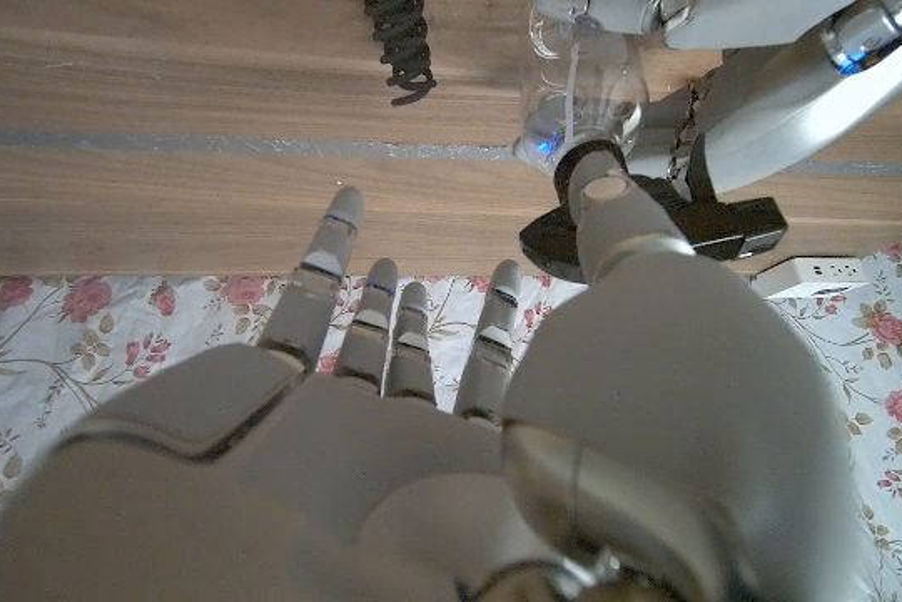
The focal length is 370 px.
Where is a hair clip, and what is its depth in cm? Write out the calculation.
Position in the image: (396, 40)
Edge pixels: (382, 53), (429, 46)
Span in the image = sqrt((429 - 382)^2 + (53 - 46)^2) = 48 px
True span ≈ 2.7 cm
Distance from the camera = focal length * true span / span in the image = 370 * 2.7 / 48 = 20.8 cm
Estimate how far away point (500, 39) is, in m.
0.257
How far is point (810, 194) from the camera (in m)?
0.461
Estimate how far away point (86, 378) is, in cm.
49.7
